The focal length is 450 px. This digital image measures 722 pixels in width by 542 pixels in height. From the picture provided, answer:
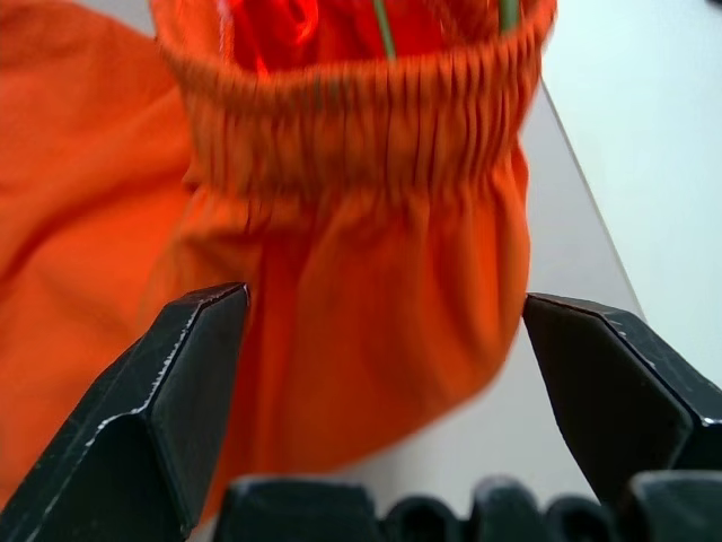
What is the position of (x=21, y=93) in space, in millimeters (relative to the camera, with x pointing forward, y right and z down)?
(215, -161, -85)

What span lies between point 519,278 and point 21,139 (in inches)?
8.96

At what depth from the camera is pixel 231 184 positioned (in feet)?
0.327

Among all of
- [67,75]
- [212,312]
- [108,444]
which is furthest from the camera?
[67,75]

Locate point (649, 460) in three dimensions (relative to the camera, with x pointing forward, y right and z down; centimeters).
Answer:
(6.4, 4.3, 2.8)

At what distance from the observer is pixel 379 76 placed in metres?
0.078

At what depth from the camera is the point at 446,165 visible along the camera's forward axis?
3.70 inches

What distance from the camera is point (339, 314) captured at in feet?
0.348

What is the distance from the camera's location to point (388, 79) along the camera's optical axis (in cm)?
7.9

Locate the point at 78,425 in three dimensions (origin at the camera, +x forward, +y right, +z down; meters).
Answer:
(0.056, -0.035, 0.020)

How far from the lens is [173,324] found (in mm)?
72

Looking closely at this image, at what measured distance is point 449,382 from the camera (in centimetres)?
10.8

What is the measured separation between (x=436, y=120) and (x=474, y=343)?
0.051 m

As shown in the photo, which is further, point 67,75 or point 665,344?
point 67,75

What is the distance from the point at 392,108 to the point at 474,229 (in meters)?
0.031

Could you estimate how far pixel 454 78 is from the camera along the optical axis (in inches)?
3.27

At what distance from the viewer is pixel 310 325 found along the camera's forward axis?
0.108 m

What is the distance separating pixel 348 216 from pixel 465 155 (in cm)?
2.9

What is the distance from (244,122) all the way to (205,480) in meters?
0.070

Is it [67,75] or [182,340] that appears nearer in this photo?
[182,340]

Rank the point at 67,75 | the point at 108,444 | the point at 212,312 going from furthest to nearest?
the point at 67,75 → the point at 212,312 → the point at 108,444

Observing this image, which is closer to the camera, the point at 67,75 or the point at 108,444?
the point at 108,444

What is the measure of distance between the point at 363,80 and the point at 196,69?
34 mm
